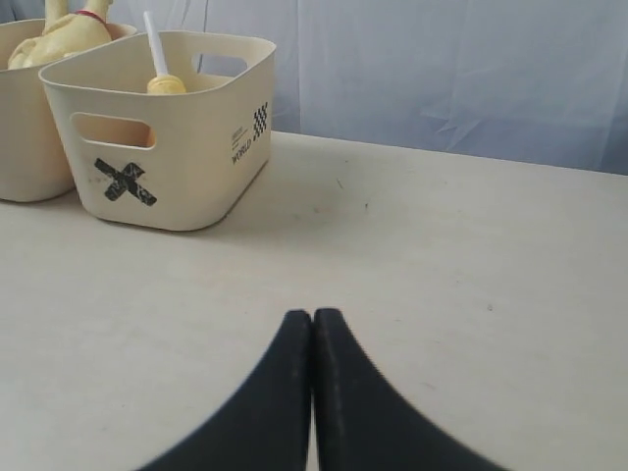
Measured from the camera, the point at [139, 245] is 45.2 centimeters away.
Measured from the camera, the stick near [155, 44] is 53.8 centimeters away.
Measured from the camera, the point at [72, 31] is 56.1 centimeters away.
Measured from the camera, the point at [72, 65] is 48.2 centimeters away.
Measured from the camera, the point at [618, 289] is 41.2 centimeters away.
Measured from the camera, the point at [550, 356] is 34.6 centimeters away.
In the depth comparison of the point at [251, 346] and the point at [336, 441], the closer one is the point at [336, 441].
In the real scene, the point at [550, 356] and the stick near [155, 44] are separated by 48.7 centimeters, point to point.
